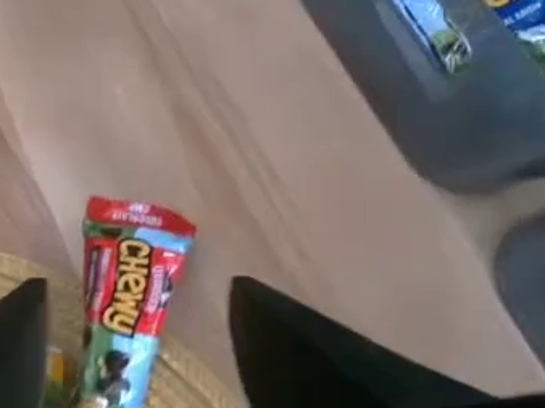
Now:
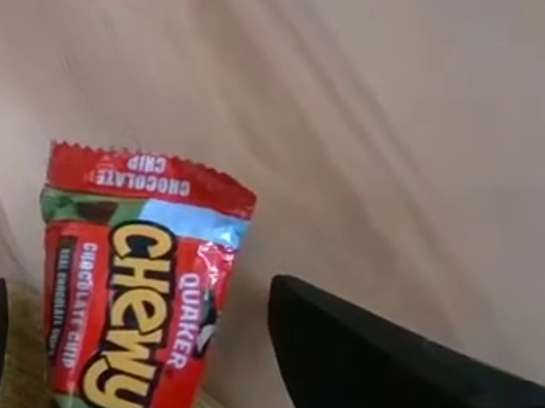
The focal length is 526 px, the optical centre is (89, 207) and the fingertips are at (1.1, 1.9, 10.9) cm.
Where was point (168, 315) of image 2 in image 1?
[146, 286]
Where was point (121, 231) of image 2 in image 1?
[124, 243]
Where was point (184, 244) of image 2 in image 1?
[156, 250]
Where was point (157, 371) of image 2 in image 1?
[139, 313]
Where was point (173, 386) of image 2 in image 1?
[148, 320]
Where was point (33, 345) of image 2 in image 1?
[77, 299]
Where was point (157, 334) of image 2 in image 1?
[140, 295]
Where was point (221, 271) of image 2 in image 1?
[175, 265]
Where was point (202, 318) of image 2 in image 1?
[164, 288]
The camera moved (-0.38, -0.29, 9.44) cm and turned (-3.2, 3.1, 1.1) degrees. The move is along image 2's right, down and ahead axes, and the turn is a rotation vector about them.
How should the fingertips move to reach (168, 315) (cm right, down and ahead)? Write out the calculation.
In image 1: (146, 286)
Lens distortion: small
With the camera's turn undone = (146, 286) rotated by (3.2, -3.1, -1.1) degrees = (118, 255)
Disparity in y = 255 - 315 = -60 px
Pixels from centre = 255 - 207 = 48 px
Depth = (focal length * move down - pixels from centre * move ahead) / disparity = (526 * (-0.29) - 48 * 9.44) / (-60) = (-152.54 - 453.12) / (-60) = -605.66 / (-60) = 10.1 cm
Right of the camera = (x - centre x) * depth / focal length = (168 - 89) * 10.1 / 526 = 1.5 cm
Down from the camera = (y - centre y) * depth / focal length = (315 - 207) * 10.1 / 526 = 2.1 cm
Offset = (right, down, depth) - fingertips = (1.5, 2.1, 10.1) - (1.1, 1.9, 10.9) = (0.4, 0.2, -0.8) cm
Between the fingers? yes
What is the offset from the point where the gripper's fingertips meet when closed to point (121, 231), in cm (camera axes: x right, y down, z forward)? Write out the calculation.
In image 1: (124, 243)
Lens distortion: small
With the camera's turn undone = (124, 243) rotated by (3.2, -3.1, -1.1) degrees = (96, 213)
Disparity in x = 96 - 121 = -25 px
Pixels from centre = 96 - 89 = 7 px
Depth = (focal length * move right - pixels from centre * move ahead) / disparity = (526 * (-0.38) - 7 * 9.44) / (-25) = (-199.88 - 66.08) / (-25) = -265.96 / (-25) = 10.6 cm
Right of the camera = (x - centre x) * depth / focal length = (121 - 89) * 10.6 / 526 = 0.6 cm
Down from the camera = (y - centre y) * depth / focal length = (231 - 207) * 10.6 / 526 = 0.5 cm
Offset = (right, down, depth) - fingertips = (0.6, 0.5, 10.6) - (1.1, 1.9, 10.9) = (-0.5, -1.4, -0.3) cm
Between the fingers? maybe
